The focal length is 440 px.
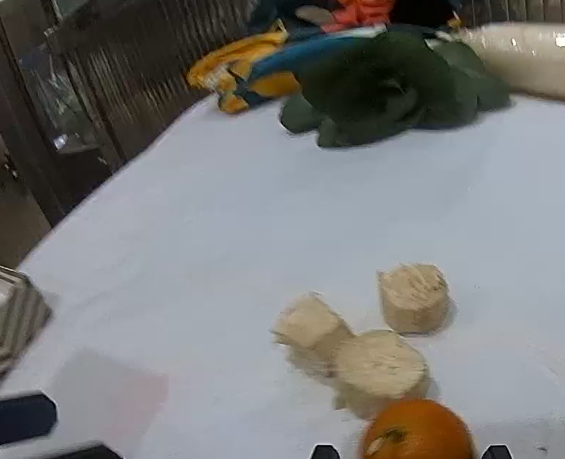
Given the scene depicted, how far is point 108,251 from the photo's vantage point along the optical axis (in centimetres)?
33.0

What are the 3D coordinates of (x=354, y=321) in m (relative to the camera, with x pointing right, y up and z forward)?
(0.029, -0.038, 0.179)

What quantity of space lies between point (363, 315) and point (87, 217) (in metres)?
0.340

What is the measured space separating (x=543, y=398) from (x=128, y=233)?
307 millimetres

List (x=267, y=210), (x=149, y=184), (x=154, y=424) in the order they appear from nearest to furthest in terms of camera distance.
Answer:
(x=154, y=424)
(x=267, y=210)
(x=149, y=184)

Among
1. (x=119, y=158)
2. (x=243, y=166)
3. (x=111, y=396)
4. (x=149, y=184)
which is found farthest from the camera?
(x=119, y=158)

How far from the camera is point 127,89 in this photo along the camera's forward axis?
103.8 cm

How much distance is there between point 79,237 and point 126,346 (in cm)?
20.2

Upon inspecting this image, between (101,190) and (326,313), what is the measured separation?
0.400 metres

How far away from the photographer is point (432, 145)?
0.285 metres

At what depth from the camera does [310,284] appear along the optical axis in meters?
0.207

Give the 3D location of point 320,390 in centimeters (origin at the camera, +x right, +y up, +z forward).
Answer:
(1.3, -5.9, 15.6)

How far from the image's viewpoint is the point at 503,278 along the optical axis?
16.9 centimetres

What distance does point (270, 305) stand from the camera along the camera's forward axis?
20.6 cm

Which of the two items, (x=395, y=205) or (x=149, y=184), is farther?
(x=149, y=184)

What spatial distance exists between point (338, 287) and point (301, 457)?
8.3 centimetres

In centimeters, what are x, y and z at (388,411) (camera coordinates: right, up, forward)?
(2.7, -4.7, 10.6)

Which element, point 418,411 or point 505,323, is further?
point 505,323

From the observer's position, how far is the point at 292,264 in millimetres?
226

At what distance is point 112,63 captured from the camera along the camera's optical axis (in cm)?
100.5

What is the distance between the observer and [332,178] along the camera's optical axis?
0.289 meters

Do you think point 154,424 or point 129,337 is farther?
point 129,337

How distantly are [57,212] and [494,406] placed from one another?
2118mm
